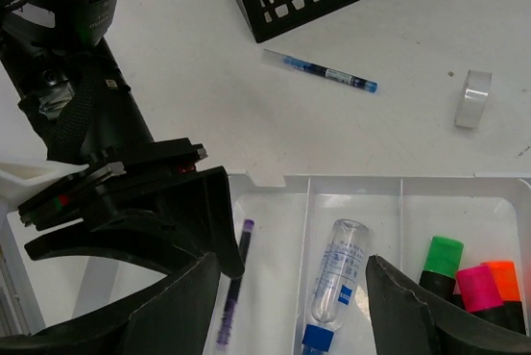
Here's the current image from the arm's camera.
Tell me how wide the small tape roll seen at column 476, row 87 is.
Roughly 2.1 cm.
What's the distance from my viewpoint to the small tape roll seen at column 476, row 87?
Maybe 33.1 cm.
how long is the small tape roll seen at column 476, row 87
Roughly 5.0 cm.
